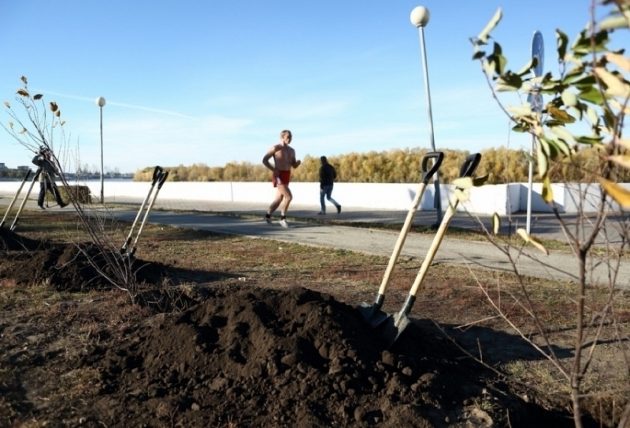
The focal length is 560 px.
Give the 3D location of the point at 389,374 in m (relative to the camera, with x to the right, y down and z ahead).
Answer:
(0.43, 0.92, 3.18)

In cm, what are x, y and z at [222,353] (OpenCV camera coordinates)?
(-56, 85, 338)

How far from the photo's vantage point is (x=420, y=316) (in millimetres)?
4930

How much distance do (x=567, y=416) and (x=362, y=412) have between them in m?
1.25

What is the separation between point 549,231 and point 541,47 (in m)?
3.83

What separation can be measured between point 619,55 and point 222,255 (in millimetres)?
7226

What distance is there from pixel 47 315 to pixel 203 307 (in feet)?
5.29

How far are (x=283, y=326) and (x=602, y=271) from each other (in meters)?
5.18

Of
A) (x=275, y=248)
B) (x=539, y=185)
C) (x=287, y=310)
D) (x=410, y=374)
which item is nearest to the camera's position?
(x=410, y=374)

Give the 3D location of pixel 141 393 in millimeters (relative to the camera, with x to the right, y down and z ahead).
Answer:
(-983, 1018, 3145)

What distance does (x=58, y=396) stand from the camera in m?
3.14

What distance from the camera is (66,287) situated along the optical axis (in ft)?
18.7

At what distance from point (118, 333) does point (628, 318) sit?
422 centimetres

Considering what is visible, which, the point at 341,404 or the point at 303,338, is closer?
the point at 341,404

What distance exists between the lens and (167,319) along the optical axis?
3943mm

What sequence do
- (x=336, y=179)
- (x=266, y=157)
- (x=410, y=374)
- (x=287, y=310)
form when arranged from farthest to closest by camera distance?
(x=336, y=179)
(x=266, y=157)
(x=287, y=310)
(x=410, y=374)

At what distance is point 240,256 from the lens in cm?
812

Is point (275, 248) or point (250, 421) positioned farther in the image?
point (275, 248)

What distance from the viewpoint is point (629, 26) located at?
141 cm

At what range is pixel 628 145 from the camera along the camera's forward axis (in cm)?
136

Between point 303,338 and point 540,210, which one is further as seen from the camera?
point 540,210

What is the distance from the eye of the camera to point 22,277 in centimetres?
597

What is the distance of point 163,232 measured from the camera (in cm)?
1139
